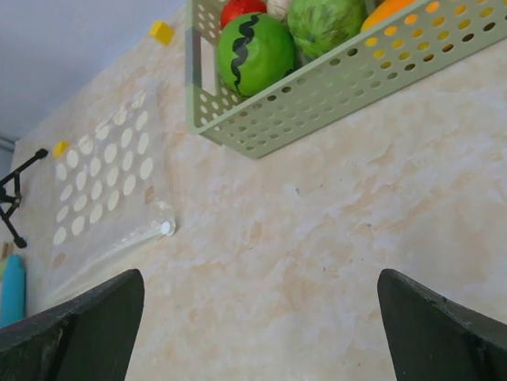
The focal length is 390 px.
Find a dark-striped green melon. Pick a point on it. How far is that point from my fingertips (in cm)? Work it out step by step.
Where the fingertips would meet: at (260, 275), depth ≈ 14.9 cm
Dark-striped green melon: at (255, 45), depth ≈ 36.3 cm
Ahead = object depth - fingertip depth = 36.3 - 14.9 = 21.4 cm
Right of the fingertips ≈ -1.0 cm
Down from the fingertips ≈ -18.3 cm
Total distance = √(ahead² + right² + down²) = √(21.4² + (-1.0)² + (-18.3)²) = 28.2 cm
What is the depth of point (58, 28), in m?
0.675
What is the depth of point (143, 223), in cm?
50.9
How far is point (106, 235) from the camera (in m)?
0.555
